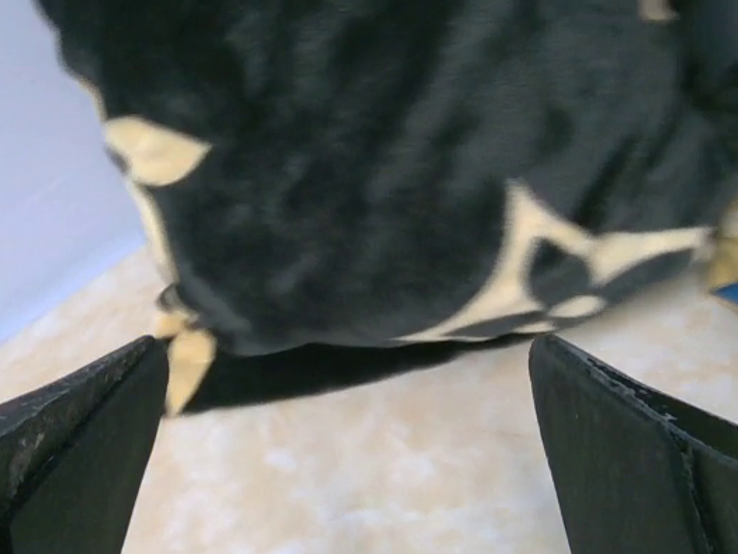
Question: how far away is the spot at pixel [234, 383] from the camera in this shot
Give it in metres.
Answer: Roughly 0.424 metres from the viewpoint.

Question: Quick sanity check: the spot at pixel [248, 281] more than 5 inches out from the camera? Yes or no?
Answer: Yes.

